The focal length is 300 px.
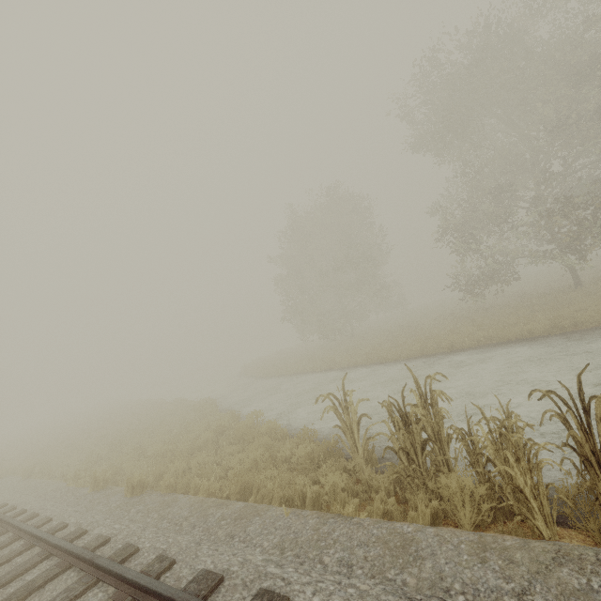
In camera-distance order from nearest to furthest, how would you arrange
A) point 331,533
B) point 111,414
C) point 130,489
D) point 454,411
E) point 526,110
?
point 331,533, point 130,489, point 454,411, point 526,110, point 111,414

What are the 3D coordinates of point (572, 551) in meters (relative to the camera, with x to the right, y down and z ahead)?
(2.48, 2.29, 2.74)

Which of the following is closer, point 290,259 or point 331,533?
point 331,533

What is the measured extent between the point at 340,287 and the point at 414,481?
73.2 ft

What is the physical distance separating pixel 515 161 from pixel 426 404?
23.3 m

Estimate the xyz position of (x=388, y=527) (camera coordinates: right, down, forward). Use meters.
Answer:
(1.08, 2.80, 3.71)

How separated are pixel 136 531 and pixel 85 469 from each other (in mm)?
8374

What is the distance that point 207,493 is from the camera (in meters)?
6.43

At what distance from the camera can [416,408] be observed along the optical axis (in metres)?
4.68

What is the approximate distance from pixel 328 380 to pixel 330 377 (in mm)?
787

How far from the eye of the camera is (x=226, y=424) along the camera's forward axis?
440 inches

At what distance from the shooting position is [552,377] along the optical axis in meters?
8.29

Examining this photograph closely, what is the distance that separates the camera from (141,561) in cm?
427

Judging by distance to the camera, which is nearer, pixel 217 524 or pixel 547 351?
pixel 217 524

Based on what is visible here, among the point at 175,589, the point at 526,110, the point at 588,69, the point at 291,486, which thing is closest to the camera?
the point at 175,589

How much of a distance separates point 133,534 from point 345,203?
27461mm

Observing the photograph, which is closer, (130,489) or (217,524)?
(217,524)

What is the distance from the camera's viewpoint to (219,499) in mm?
5926

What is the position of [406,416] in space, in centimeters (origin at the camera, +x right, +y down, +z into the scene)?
(167, 184, 476)

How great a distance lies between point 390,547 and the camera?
3383 millimetres

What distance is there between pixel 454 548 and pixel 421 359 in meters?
12.4

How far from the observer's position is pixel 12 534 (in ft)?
21.1
